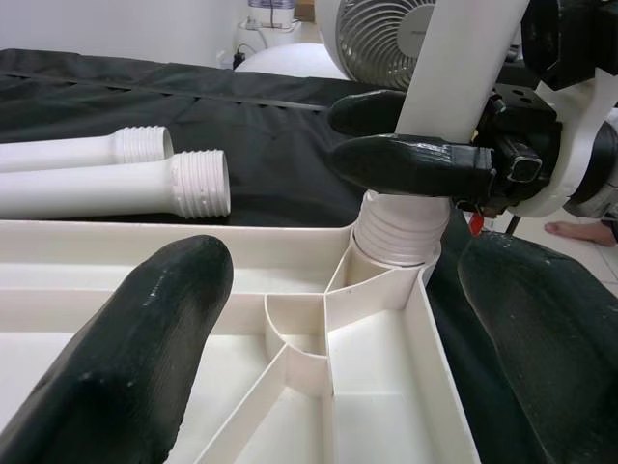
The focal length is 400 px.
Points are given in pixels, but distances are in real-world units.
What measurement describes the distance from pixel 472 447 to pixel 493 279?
0.106 m

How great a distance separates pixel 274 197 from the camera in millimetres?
340

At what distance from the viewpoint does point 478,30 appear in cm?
17.1

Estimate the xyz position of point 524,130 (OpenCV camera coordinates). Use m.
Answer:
(0.103, -0.049, 0.190)

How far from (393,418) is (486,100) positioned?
6.30 inches

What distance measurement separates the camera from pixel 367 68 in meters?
0.620

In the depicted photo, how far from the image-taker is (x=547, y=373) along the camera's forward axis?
70 mm

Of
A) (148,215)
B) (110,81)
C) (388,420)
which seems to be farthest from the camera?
(110,81)

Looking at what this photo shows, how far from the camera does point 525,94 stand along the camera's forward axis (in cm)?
20.0

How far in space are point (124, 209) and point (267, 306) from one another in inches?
6.32

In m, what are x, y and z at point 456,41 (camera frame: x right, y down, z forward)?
(0.064, -0.087, 0.177)

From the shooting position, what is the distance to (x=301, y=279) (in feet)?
0.847

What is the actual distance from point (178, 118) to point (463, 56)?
36.5 cm

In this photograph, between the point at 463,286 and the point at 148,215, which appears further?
the point at 148,215

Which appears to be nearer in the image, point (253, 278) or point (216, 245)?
point (216, 245)

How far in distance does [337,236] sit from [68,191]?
21.0cm

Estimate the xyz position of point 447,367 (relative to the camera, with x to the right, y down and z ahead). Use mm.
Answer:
(63, 65, 186)

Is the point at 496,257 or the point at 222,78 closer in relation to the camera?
the point at 496,257

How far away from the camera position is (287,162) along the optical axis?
15.43 inches

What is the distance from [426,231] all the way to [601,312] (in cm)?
16.6

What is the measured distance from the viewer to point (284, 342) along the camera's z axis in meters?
0.190

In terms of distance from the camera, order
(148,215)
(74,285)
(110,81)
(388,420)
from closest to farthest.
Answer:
(388,420), (74,285), (148,215), (110,81)

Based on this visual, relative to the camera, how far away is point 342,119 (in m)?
0.263
